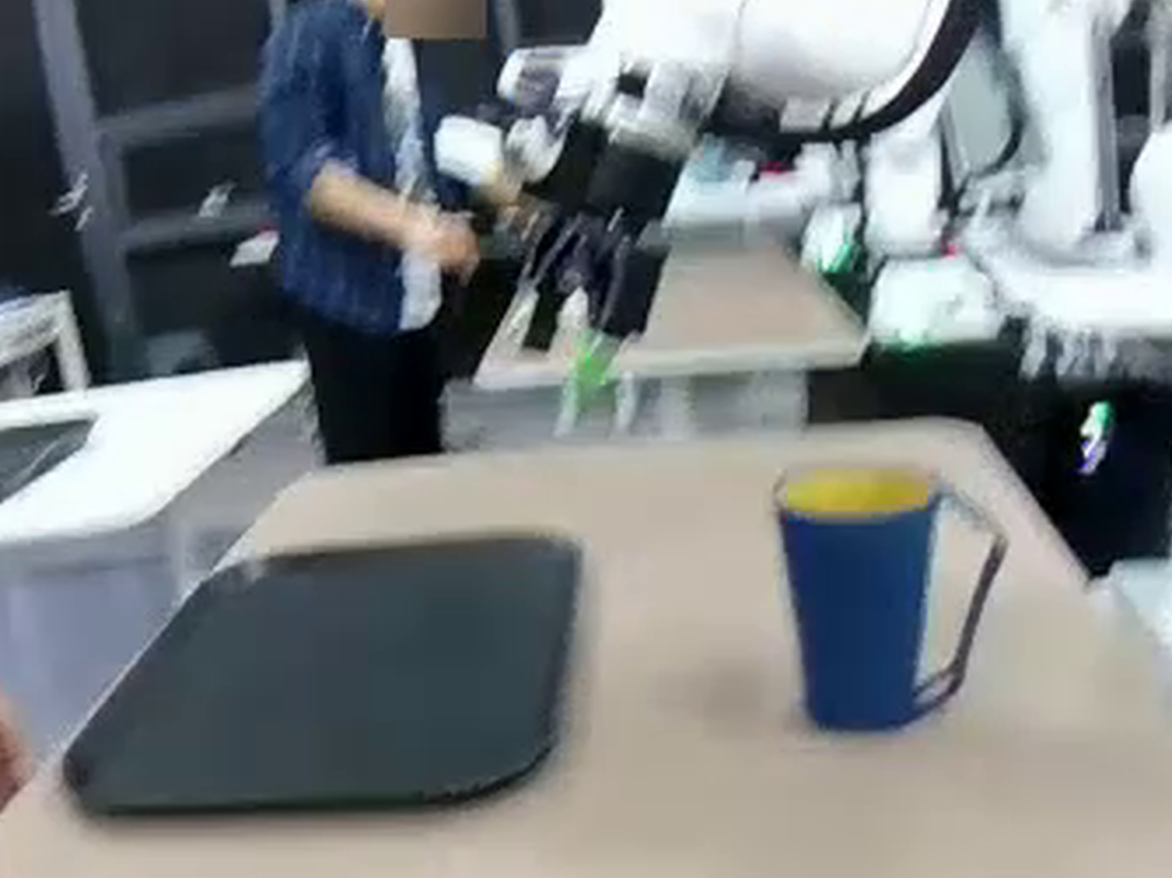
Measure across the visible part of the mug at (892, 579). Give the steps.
Physical size ≈ 12.2 cm
Edge pixels: (892, 470), (892, 729)
Size in pixels = 729 - 470 = 259 px
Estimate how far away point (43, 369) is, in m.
4.115
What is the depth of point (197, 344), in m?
4.479
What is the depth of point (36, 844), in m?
0.594
